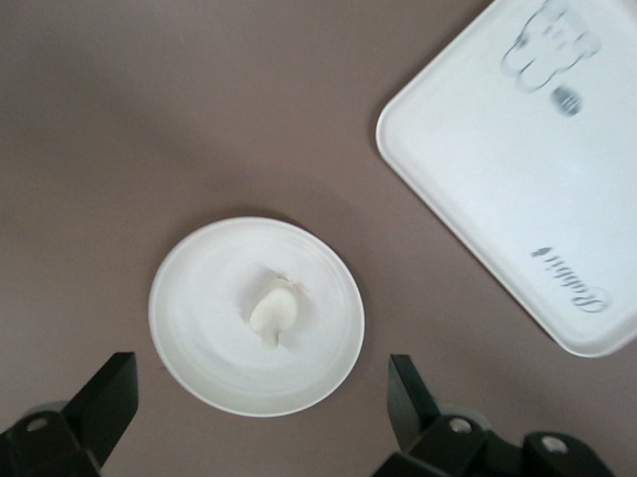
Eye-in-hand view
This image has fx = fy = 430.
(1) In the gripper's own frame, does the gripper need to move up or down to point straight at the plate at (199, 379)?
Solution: You'd move down.
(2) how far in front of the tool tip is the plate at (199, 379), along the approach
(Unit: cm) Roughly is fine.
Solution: 25 cm from the fingertips.
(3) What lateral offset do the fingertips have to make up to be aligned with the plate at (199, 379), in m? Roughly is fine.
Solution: 0.08 m left, more or less.
